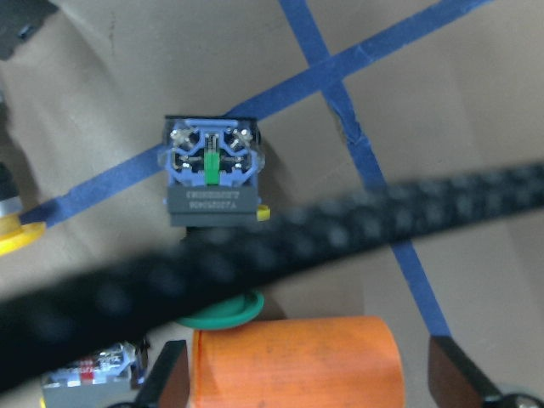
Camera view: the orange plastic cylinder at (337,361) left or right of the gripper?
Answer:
right
